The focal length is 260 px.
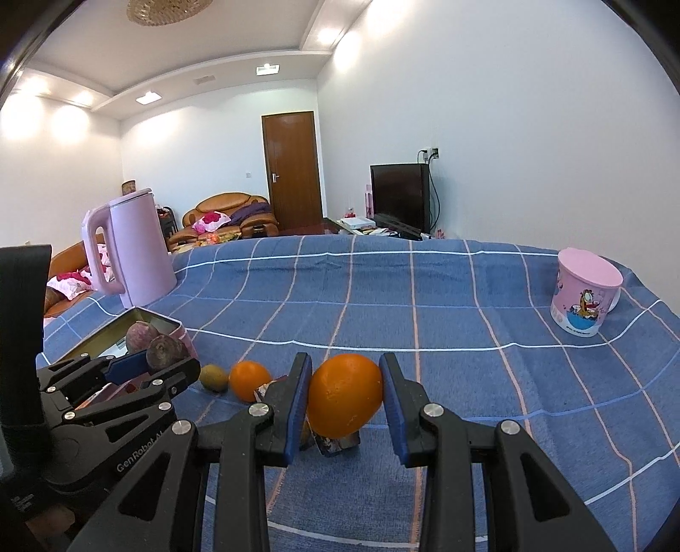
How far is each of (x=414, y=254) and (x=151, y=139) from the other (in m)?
4.82

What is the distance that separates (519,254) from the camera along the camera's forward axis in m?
0.33

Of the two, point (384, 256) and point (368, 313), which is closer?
point (368, 313)

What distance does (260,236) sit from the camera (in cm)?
314.6

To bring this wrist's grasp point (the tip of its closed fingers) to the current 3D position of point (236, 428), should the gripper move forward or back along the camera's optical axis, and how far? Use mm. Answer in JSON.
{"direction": "back", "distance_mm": 64}

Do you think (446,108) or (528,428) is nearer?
(528,428)

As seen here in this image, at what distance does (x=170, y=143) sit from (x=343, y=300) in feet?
15.07

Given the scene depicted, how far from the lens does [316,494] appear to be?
0.13 metres

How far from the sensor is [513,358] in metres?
0.21

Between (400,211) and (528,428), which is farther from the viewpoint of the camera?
(400,211)

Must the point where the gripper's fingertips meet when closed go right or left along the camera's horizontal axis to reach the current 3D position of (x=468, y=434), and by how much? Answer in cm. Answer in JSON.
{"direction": "right", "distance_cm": 3.8}

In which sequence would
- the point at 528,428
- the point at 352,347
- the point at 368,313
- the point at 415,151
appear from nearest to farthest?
the point at 528,428
the point at 352,347
the point at 368,313
the point at 415,151

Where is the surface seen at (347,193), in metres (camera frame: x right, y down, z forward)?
(0.052, -1.267, 3.196)

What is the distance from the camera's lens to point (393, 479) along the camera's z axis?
131 mm

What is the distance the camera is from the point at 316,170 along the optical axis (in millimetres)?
4061

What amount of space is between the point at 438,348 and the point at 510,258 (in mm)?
200

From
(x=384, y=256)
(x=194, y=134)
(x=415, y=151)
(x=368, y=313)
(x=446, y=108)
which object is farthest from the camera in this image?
(x=194, y=134)

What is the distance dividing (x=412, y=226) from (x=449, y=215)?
0.897 ft

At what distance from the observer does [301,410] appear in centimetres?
8.8

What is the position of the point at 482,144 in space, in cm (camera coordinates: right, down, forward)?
(70.9, -75.1, 103.2)

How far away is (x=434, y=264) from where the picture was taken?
0.35 meters

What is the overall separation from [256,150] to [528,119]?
394.0 centimetres

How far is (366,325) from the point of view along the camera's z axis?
295 mm

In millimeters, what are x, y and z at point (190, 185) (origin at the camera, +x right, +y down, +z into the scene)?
(-2457, -1721, 3439)

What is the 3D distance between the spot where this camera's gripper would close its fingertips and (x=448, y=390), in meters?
0.12

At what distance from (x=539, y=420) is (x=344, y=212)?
11.646 feet

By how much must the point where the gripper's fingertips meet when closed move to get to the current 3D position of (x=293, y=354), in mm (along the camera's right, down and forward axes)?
(-52, 27, 128)
